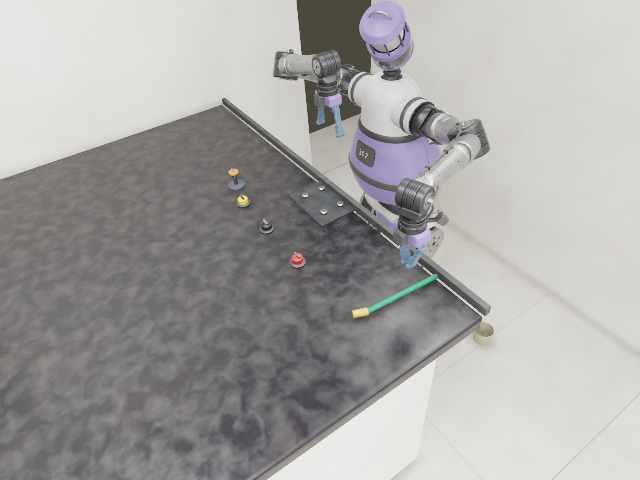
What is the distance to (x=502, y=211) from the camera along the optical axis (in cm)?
249.4

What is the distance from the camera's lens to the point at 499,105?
220.8 cm

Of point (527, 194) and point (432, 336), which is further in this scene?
point (527, 194)

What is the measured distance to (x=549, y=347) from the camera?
2208mm

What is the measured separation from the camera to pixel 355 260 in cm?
135.7

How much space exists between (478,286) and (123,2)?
2231 millimetres

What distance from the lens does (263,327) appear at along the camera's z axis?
119.5cm

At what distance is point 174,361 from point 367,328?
510mm

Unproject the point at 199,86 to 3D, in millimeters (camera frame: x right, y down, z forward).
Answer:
(-582, -742, 2121)

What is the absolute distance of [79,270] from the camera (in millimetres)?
1411

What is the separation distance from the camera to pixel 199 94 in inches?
84.36

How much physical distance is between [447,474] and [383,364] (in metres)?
1.047

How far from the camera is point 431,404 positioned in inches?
80.11

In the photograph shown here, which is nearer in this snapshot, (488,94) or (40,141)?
(40,141)

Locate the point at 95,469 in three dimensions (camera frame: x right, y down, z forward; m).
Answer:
(-0.486, 0.496, 0.949)

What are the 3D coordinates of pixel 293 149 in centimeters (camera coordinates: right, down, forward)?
(-16.0, -54.7, 265.3)

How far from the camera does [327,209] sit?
1.535 metres

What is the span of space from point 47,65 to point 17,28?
0.495 feet

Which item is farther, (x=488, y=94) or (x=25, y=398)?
(x=488, y=94)

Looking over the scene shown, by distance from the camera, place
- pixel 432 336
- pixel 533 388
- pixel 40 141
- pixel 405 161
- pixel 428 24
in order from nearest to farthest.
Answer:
pixel 432 336 → pixel 405 161 → pixel 40 141 → pixel 533 388 → pixel 428 24

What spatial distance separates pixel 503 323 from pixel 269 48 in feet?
6.154

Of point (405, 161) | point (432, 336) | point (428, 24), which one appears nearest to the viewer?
point (432, 336)

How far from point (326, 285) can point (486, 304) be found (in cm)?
44.2
